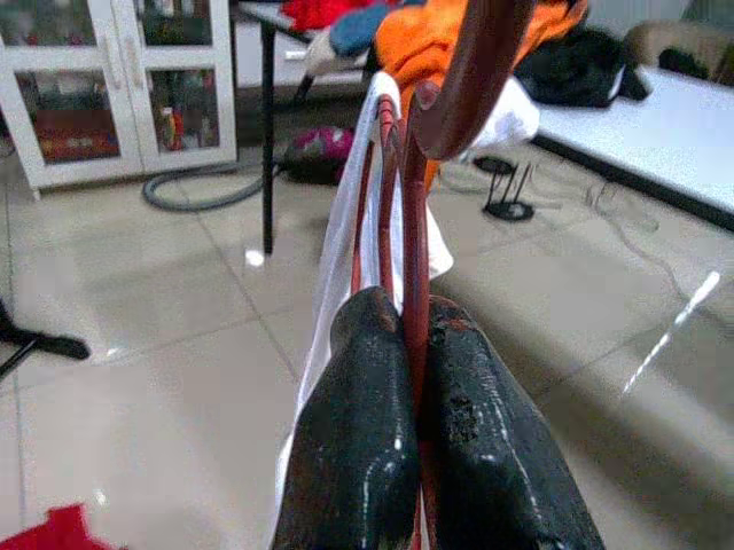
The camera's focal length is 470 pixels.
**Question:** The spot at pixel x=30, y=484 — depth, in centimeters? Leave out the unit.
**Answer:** 83.4

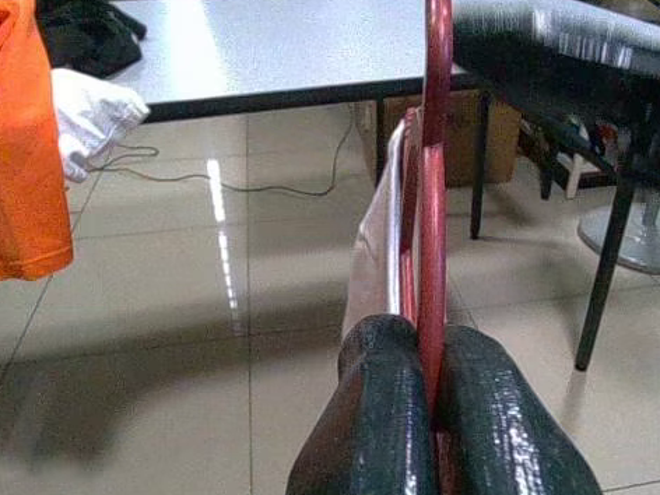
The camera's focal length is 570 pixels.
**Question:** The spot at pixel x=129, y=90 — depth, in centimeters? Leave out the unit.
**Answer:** 68.0

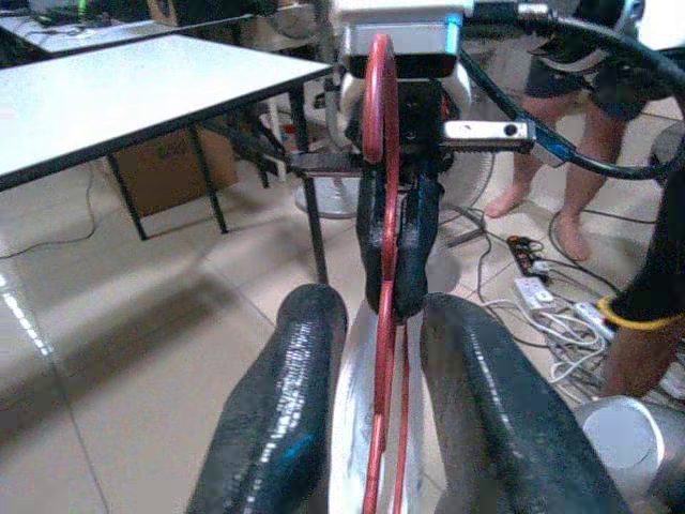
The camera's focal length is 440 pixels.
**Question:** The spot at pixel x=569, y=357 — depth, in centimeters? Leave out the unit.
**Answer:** 111.9

